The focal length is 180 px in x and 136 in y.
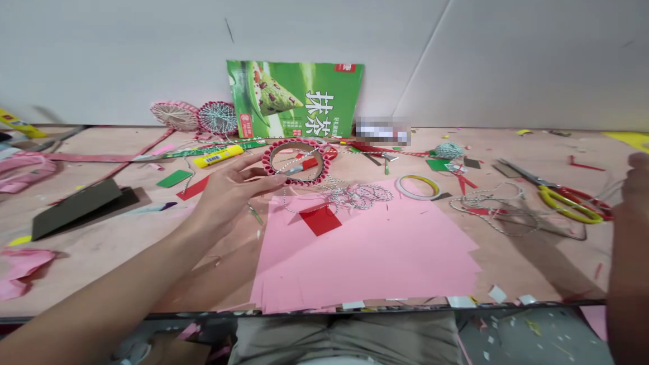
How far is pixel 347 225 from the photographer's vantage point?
1.057 feet

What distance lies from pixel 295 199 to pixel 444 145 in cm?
44.0

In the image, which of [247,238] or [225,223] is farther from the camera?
[247,238]

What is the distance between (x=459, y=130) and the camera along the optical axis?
631 mm

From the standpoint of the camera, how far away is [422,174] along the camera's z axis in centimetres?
44.1

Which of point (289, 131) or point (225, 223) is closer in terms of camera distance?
point (225, 223)

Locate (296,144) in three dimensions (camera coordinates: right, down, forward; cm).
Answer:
(-4.3, -7.7, 26.5)

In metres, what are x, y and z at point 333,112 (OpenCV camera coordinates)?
(0.025, -0.260, 0.479)

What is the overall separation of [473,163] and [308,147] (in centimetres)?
48.5

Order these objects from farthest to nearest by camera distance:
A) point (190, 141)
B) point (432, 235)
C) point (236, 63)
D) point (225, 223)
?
1. point (190, 141)
2. point (236, 63)
3. point (432, 235)
4. point (225, 223)

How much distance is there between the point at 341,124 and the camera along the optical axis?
0.506 m

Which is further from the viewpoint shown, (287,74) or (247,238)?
(287,74)

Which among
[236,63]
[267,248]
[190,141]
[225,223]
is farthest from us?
[190,141]

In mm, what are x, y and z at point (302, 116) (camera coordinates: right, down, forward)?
(-63, -247, 485)

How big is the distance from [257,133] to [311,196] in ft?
1.030

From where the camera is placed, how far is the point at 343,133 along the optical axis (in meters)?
0.523

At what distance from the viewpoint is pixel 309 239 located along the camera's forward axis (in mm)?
298

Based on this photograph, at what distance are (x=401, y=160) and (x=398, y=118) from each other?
205mm

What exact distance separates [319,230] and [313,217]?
0.115 ft

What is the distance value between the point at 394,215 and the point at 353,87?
0.421 meters

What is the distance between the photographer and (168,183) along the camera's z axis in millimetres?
378

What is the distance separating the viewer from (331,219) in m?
0.330

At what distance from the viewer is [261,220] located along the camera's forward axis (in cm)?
32.2
